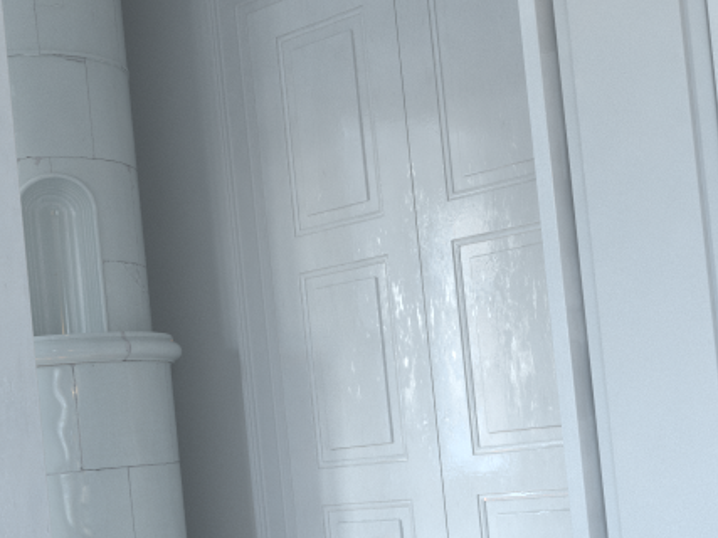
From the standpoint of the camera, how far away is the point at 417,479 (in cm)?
428

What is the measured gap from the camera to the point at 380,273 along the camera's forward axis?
4.41m

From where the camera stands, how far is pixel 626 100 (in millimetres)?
2420

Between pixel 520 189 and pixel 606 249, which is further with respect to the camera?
pixel 520 189

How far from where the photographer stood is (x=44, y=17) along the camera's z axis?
14.9 ft

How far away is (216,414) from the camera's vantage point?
4.97 metres

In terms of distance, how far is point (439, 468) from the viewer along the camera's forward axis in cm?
422

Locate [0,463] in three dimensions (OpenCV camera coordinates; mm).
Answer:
(-300, 164, 1265)

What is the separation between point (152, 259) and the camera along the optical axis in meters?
5.22

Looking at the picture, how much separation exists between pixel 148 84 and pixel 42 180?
0.84m

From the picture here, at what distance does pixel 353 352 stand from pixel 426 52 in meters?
0.90

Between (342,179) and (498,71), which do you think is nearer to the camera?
(498,71)

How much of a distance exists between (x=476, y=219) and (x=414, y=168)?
278mm

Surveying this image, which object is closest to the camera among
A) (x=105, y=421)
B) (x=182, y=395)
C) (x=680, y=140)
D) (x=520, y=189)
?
(x=680, y=140)

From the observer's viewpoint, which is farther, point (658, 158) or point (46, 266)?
point (46, 266)

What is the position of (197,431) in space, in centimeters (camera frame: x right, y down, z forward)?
(-54, 55, 504)

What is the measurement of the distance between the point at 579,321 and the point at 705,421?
0.30 metres

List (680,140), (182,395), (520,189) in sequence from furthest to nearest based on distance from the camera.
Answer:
(182,395)
(520,189)
(680,140)

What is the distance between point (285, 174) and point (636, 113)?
2.38m

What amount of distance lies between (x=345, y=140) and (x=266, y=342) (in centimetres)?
70

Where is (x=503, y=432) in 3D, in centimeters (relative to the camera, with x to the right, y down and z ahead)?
(40, 45, 407)

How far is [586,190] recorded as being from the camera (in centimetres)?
247

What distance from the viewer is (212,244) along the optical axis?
5.00 meters
